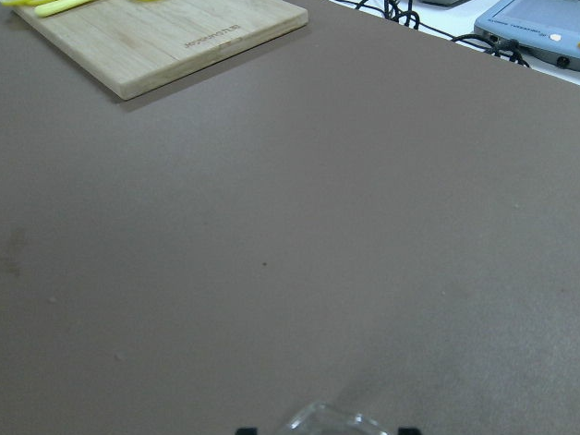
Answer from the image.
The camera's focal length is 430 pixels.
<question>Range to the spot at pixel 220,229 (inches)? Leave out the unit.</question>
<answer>11.2</answer>
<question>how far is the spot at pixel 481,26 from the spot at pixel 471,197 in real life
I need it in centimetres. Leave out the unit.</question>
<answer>50.1</answer>
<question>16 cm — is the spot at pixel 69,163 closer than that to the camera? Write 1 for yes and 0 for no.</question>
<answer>0</answer>
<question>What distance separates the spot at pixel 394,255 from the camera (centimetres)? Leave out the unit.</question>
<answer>26.5</answer>
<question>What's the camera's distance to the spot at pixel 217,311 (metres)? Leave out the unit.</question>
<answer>0.241</answer>
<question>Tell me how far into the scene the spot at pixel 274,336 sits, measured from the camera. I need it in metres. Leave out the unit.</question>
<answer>0.229</answer>
